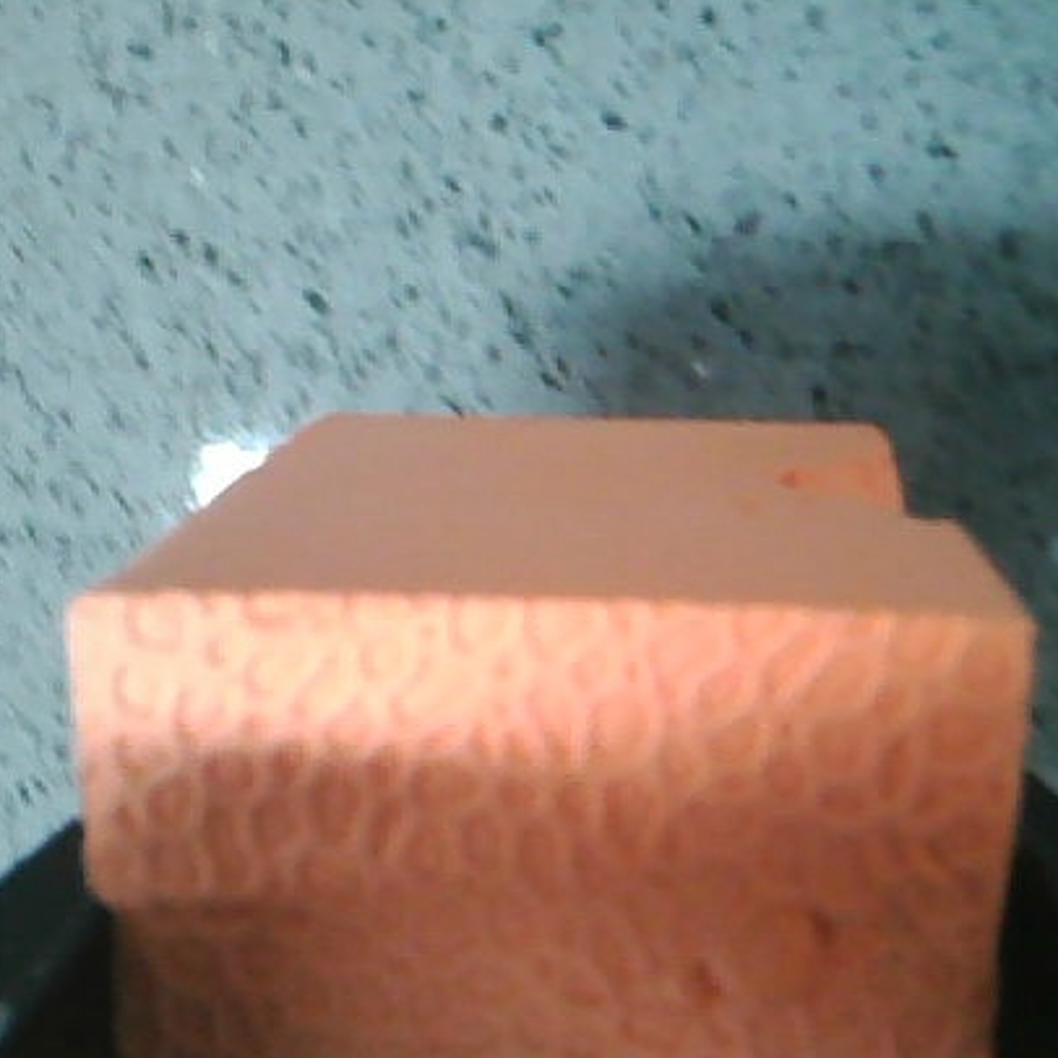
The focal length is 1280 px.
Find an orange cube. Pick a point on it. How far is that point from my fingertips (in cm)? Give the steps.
Where the fingertips would meet: at (590, 796), depth ≈ 11.7 cm
Orange cube: at (561, 759), depth ≈ 8.0 cm
Ahead = object depth - fingertip depth = 8.0 - 11.7 = -3.7 cm
Right of the fingertips ≈ -0.3 cm
Down from the fingertips ≈ -1.2 cm
Distance = sqrt(ahead^2 + right^2 + down^2) = sqrt((-3.7)^2 + (-0.3)^2 + (-1.2)^2) = 3.9 cm
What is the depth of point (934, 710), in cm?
7.8
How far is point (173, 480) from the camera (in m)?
0.192
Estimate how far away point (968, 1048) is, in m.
0.064
